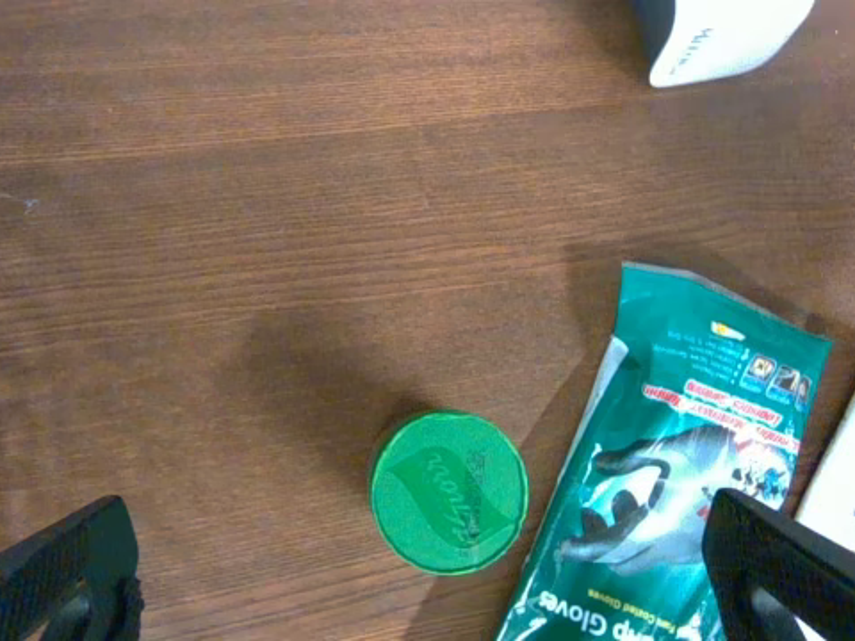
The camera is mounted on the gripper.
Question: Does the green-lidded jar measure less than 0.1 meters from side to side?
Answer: yes

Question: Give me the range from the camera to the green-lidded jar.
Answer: The green-lidded jar sits 0.244 meters from the camera.

